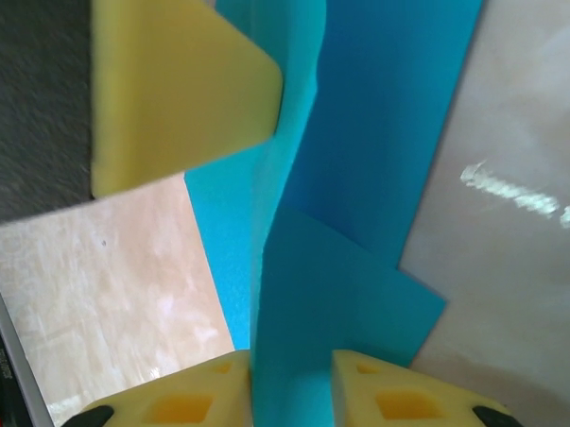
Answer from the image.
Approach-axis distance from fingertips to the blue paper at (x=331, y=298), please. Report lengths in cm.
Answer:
0.8 cm.
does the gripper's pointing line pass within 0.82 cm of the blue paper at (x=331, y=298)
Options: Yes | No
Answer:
No
